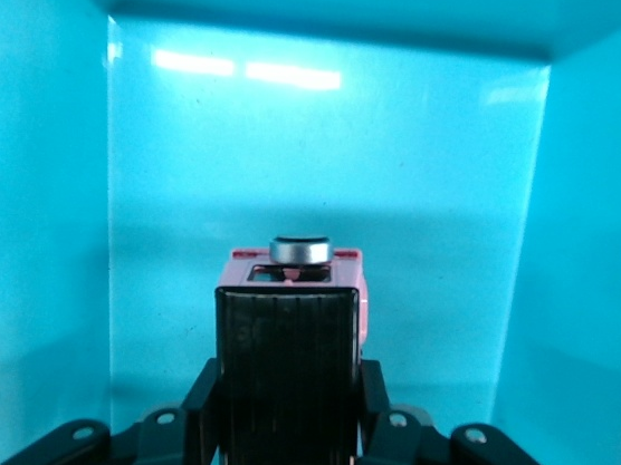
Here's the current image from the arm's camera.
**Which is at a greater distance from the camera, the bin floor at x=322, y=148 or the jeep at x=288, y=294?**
the bin floor

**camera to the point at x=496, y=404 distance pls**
25.0 centimetres

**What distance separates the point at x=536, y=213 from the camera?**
22.3 centimetres

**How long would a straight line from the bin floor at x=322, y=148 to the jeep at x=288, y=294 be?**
10.9 centimetres

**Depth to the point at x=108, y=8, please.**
19.1 centimetres

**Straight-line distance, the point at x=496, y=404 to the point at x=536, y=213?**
11.5 centimetres

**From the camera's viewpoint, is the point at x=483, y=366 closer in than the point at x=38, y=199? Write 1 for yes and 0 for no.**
0

